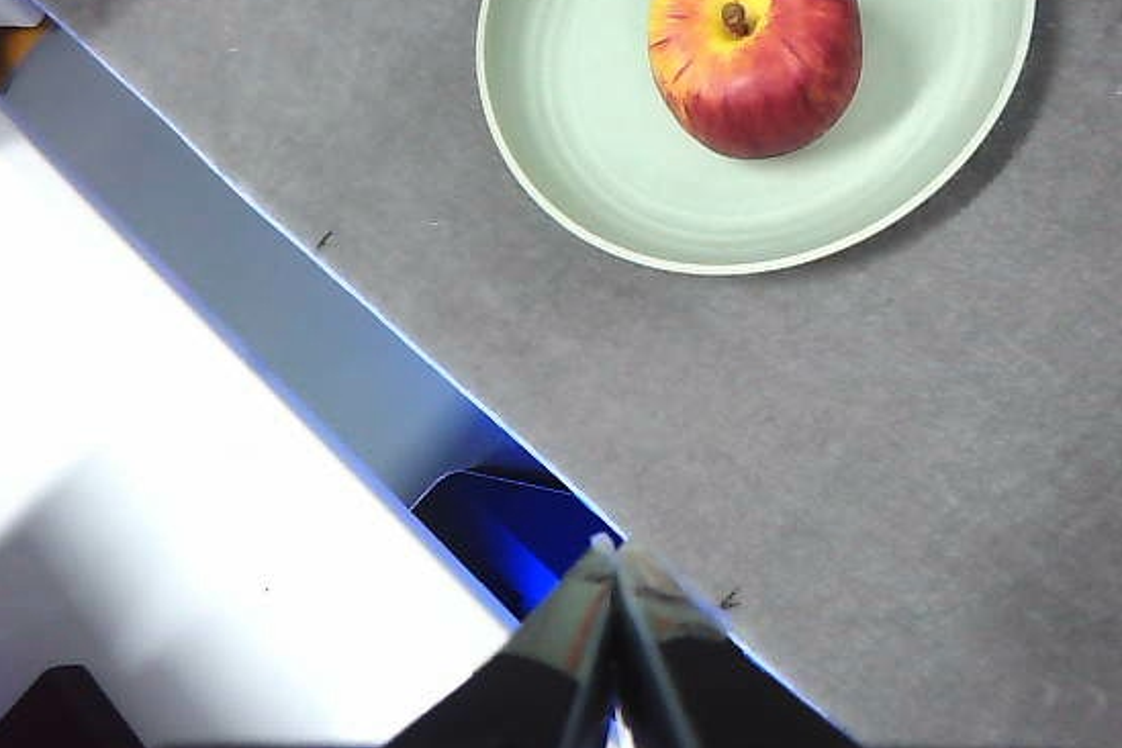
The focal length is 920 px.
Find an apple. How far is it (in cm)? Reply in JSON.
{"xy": [753, 27], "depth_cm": 29.3}
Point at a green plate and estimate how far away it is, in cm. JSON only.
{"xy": [585, 129], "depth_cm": 36.4}
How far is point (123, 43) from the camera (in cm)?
43.6
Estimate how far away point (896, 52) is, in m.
0.34
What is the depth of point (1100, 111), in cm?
32.2
